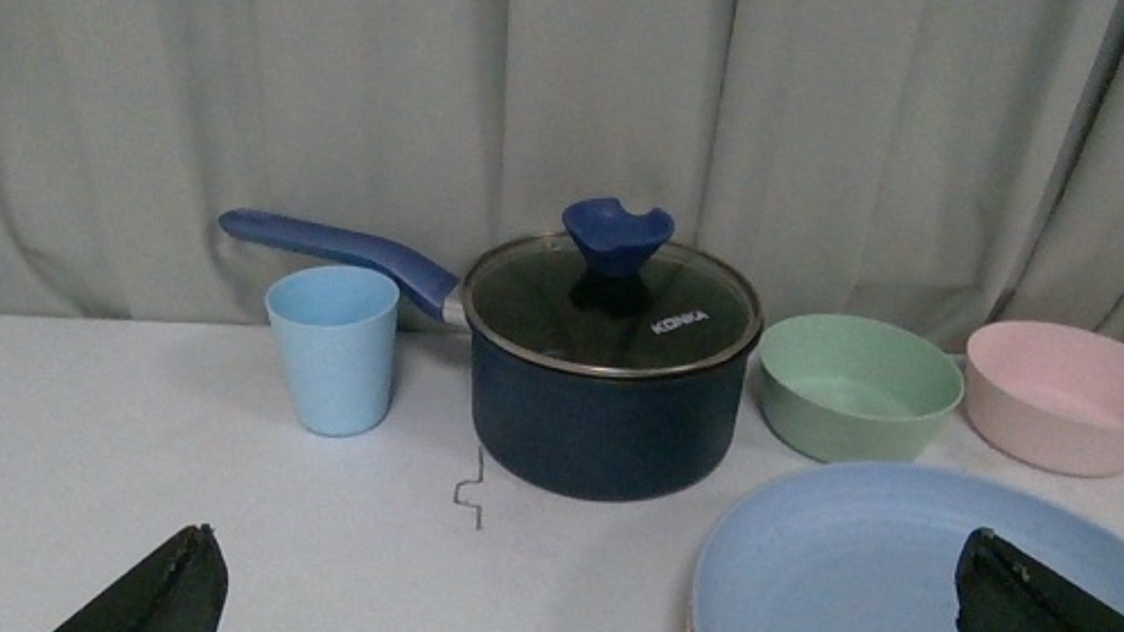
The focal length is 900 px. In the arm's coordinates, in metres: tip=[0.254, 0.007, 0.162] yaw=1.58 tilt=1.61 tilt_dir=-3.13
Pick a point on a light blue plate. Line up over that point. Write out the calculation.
Light blue plate: at (822, 597)
Where the gripper would land: below the image
Error right in the image: about 0.160 m
Error up in the image: about 0.243 m
Image right, in the arm's axes = (cos(yaw), sin(yaw)) = (cos(1.58), sin(1.58)) = (-0.009, 1.000)
Image up, in the arm's axes = (-sin(yaw), cos(yaw)) = (-1.000, -0.009)
Move = error right * image right + error up * image up = 0.160 * (-0.009, 1.000) + 0.243 * (-1.000, -0.009) = (-0.244, 0.158) m
New position = tip + move = (0.254, 0.007) + (-0.244, 0.158) = (0.010, 0.165) m
Length of the move = sqrt((-0.244)^2 + 0.158^2) = 0.291 m
Lined up before moving (within 0.02 m)? 0.291 >= 0.02, so no
